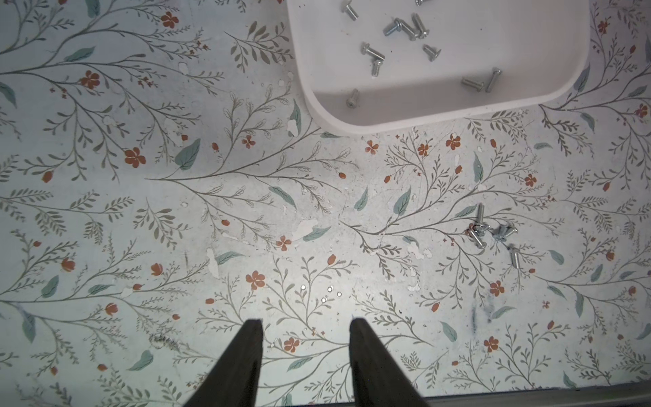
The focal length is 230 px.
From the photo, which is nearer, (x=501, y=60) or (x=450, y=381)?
(x=501, y=60)

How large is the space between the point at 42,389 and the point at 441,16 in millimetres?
539

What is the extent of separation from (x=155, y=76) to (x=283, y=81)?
0.12 metres

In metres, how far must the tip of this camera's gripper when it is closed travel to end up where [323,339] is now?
0.18

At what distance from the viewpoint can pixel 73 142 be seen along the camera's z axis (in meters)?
0.21

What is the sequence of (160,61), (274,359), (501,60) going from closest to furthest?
1. (274,359)
2. (160,61)
3. (501,60)

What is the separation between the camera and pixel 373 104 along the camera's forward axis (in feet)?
0.78

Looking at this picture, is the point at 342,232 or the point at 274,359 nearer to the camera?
the point at 274,359

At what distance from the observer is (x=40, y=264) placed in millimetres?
218

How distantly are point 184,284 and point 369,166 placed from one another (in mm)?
222

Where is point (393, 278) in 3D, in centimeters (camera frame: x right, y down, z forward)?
(9.2, 8.1, 25.5)

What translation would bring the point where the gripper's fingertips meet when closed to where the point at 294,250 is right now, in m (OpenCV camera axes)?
(-0.019, -0.003, 0.146)

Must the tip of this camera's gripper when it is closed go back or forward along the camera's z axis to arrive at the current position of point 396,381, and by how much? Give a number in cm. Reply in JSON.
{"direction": "back", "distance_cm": 3.5}

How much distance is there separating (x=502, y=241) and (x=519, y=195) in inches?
2.16

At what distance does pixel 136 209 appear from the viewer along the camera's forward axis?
0.22 meters

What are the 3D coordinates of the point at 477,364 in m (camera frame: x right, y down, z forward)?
(0.201, 0.182, 0.274)

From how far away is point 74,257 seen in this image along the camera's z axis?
220 millimetres

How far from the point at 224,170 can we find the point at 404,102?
19.9 cm

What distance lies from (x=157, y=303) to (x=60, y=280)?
92 millimetres

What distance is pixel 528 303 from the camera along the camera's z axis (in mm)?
276

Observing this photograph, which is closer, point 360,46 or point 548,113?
point 360,46

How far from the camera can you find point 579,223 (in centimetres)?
27.2

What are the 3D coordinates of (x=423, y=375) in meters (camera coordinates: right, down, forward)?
(0.131, 0.190, 0.266)

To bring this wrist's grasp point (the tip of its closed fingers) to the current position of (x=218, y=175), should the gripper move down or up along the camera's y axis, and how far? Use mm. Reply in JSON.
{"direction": "up", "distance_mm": 76}

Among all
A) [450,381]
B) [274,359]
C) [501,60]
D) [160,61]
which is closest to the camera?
[274,359]

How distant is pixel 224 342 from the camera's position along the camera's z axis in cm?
23.9

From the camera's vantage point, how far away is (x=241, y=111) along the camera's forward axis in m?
0.23
